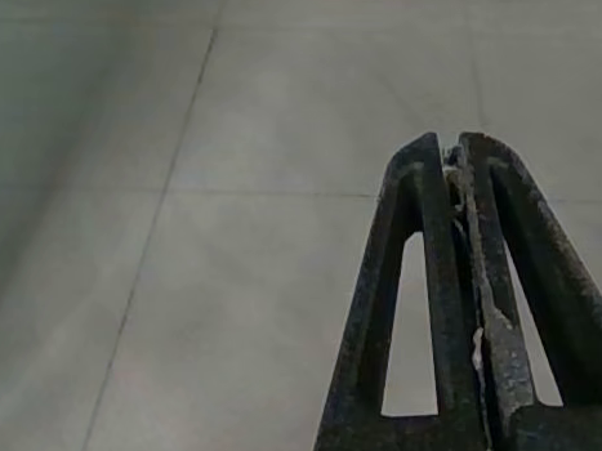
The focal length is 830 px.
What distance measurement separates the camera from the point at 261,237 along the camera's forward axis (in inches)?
50.61

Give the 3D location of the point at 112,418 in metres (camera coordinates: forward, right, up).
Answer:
(1.106, -0.240, -0.249)

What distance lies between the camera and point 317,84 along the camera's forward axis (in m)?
1.53

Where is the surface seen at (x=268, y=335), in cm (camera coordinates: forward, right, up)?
(116.6, -4.2, -15.3)

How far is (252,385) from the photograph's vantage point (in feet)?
3.67

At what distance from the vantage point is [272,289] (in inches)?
48.07

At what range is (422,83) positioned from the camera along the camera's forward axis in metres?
1.53

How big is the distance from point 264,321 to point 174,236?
218mm

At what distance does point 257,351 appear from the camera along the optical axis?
1150 mm

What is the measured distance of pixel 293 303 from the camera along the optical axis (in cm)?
120.1

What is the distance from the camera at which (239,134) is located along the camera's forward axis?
144.9 cm

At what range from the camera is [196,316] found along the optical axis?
3.928ft

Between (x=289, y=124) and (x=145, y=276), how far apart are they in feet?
1.28

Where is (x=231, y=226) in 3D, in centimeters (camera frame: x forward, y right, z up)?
(130.4, -10.5, -0.1)
